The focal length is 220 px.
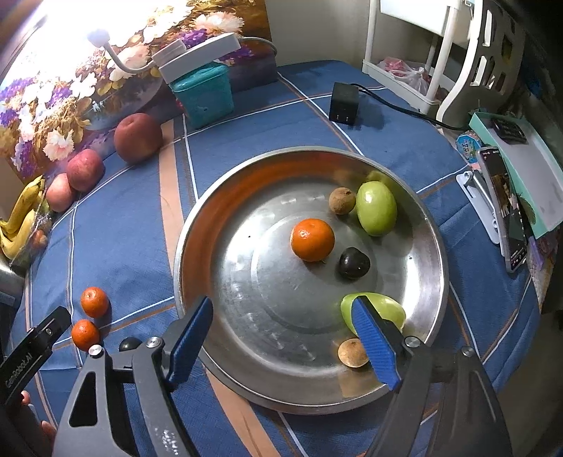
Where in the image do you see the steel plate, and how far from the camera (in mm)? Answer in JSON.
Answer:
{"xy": [218, 211], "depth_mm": 197}

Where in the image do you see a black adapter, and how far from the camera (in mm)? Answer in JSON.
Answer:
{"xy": [344, 104], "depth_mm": 237}

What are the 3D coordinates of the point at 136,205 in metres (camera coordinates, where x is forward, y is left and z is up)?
(0.233, 0.188, 0.047)

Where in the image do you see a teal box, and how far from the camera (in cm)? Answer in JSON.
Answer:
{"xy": [204, 95], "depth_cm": 23.9}

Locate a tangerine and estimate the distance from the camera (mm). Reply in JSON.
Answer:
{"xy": [312, 240], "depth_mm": 169}

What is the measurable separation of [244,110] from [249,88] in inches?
3.27

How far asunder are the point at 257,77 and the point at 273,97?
0.067 metres

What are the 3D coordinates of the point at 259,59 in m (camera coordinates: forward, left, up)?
(0.280, 0.037, 0.324)

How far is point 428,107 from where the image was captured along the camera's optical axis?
0.302 meters

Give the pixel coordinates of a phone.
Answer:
[507, 207]

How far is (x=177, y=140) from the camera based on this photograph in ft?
0.901

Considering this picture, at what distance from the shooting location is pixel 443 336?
152mm

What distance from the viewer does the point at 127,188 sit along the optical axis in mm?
247

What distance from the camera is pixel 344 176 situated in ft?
0.694

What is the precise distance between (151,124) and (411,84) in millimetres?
516

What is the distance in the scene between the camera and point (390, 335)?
0.243 ft

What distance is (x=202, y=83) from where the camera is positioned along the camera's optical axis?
22.0 cm

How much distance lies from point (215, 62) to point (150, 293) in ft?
1.053

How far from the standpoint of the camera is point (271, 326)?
17.4 cm

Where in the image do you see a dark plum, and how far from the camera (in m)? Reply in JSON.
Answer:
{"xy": [354, 263], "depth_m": 0.170}

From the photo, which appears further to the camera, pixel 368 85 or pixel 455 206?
pixel 368 85

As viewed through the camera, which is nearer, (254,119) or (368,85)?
(254,119)

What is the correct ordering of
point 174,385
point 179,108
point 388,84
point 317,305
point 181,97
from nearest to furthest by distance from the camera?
1. point 174,385
2. point 317,305
3. point 181,97
4. point 179,108
5. point 388,84
